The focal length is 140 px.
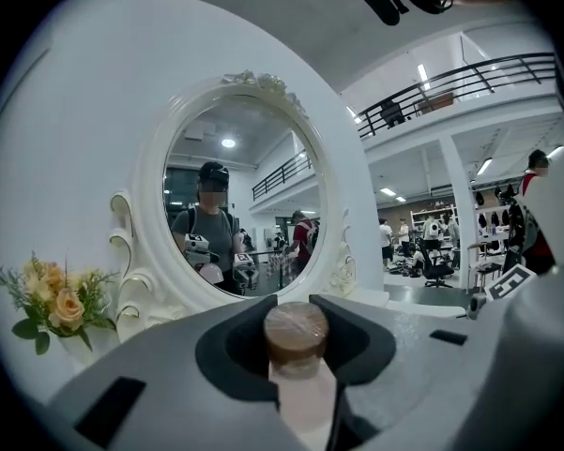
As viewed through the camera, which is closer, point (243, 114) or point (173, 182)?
point (173, 182)

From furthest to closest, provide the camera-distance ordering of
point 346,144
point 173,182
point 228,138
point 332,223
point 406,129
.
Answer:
point 406,129, point 346,144, point 332,223, point 228,138, point 173,182

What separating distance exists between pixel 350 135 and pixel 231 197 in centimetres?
87.1

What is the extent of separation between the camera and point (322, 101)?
587 millimetres

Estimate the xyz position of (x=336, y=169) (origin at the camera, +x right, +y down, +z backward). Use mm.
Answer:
(215, -227, -520)

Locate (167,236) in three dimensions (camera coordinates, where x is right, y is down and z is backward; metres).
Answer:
(-0.182, 0.017, -0.192)

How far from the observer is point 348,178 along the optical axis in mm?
588

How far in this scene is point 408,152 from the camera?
192.0 cm

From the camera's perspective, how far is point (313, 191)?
18.42 inches

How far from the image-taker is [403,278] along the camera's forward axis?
265.4cm

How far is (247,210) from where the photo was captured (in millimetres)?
320

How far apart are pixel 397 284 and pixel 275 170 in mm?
3500

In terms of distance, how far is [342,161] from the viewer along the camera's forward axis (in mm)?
576

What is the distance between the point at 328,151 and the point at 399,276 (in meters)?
3.972

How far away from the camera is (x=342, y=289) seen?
42.4 centimetres

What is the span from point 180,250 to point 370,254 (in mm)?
766

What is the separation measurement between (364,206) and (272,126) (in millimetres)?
586

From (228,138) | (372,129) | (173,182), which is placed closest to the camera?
(173,182)

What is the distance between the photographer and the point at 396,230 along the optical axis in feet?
14.307

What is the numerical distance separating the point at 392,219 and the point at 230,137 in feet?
19.786

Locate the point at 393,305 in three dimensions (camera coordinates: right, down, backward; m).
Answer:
(0.466, 0.336, -0.446)

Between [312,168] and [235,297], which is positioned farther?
[312,168]

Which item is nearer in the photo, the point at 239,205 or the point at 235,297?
the point at 235,297
